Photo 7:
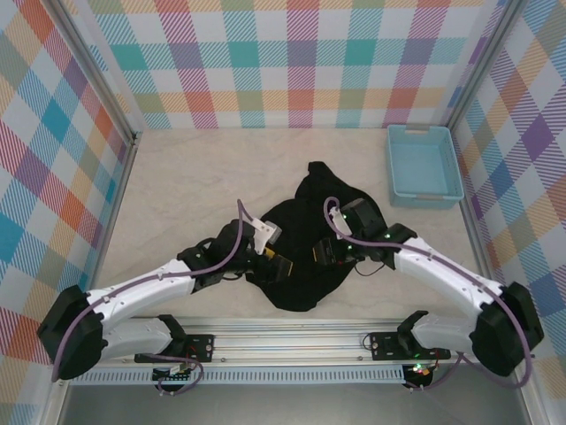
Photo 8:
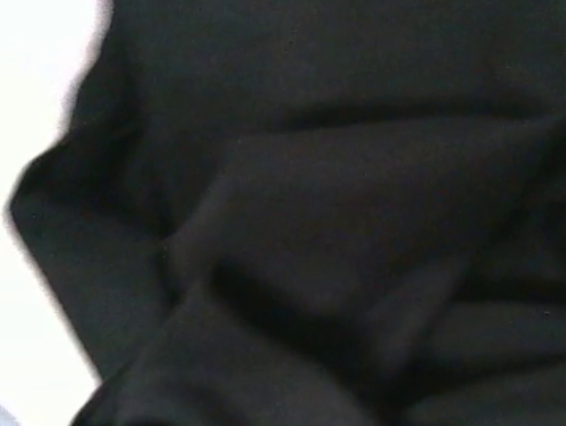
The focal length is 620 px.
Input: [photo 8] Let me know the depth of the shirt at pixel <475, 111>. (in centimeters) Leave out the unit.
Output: 14.5
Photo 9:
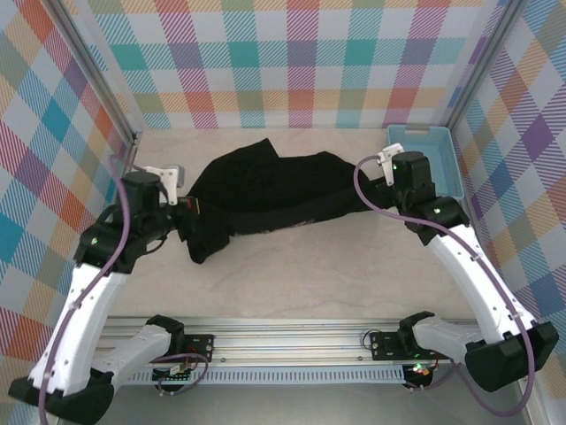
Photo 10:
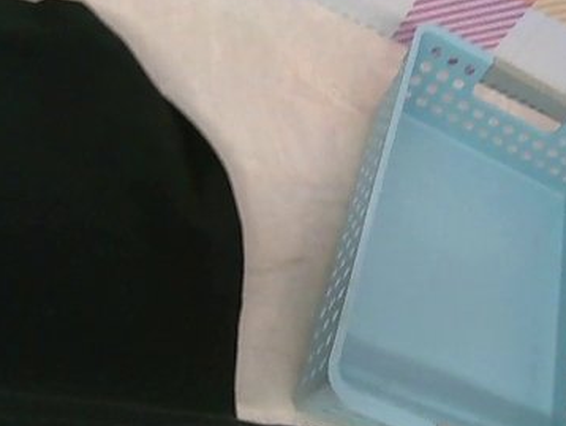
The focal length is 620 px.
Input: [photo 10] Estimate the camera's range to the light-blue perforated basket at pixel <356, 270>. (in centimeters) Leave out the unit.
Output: 33.8
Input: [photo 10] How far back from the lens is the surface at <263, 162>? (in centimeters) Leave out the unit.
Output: 45.4
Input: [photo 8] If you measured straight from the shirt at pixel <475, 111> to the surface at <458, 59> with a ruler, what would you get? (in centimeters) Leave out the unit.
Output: 1.3
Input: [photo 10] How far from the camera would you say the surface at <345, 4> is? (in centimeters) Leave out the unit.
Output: 56.1
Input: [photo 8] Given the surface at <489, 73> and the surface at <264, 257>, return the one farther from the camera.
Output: surface at <264, 257>
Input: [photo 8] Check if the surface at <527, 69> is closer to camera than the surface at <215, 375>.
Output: yes
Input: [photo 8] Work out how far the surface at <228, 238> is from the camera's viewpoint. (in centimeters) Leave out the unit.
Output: 18.4
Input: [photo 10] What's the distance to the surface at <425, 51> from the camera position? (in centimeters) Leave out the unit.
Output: 46.5
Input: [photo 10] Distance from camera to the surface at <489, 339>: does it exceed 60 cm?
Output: no
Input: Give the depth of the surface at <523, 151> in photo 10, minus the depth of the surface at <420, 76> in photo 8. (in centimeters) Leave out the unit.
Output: 36.6
